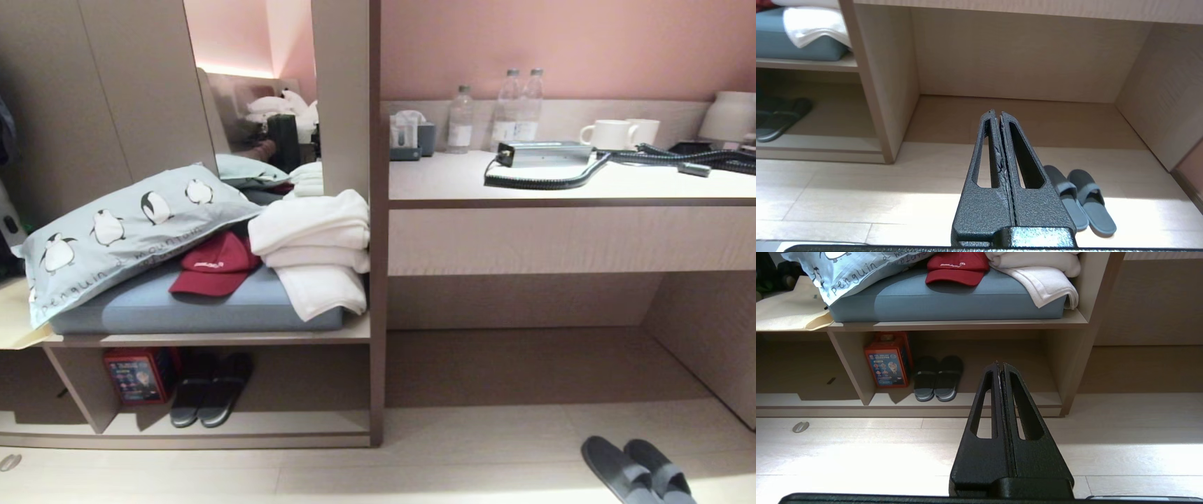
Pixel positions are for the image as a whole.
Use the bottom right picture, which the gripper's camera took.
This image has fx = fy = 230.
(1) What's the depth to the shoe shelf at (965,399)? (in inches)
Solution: 36.8 in
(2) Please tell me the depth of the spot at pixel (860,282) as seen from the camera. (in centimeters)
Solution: 60.4 cm
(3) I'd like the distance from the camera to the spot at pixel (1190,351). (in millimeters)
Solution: 1259 mm
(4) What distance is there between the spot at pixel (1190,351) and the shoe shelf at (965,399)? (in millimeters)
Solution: 1297 mm
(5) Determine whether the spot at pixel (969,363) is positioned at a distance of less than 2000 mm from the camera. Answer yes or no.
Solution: yes
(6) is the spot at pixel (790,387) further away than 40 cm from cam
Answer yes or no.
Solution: yes
